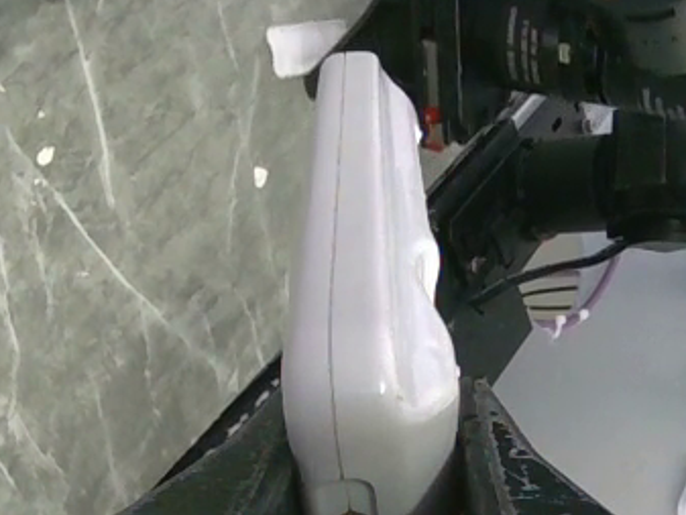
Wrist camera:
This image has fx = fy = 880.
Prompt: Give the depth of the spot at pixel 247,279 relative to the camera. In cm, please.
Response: 41.3

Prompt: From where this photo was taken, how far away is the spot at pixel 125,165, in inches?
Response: 14.5

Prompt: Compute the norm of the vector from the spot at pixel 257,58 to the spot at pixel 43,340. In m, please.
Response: 0.167

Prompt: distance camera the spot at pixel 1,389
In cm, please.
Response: 32.6

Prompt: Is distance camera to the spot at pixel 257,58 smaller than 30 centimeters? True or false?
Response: False

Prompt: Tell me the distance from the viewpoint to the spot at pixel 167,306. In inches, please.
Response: 14.9

